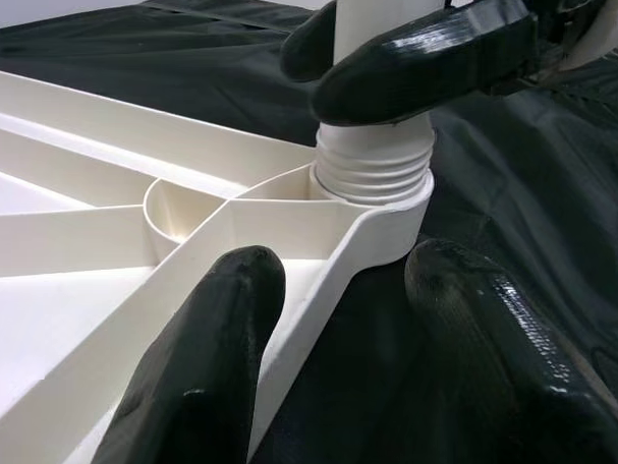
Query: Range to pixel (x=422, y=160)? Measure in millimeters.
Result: Somewhere near 169 millimeters.
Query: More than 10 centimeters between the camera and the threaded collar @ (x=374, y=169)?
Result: yep
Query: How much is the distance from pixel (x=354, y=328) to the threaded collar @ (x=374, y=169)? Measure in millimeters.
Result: 64 millimeters
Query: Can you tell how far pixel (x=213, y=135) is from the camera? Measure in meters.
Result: It's 0.223 meters away.
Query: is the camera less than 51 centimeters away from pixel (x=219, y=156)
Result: yep
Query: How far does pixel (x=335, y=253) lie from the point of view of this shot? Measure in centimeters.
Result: 16.3 centimeters, roughly.
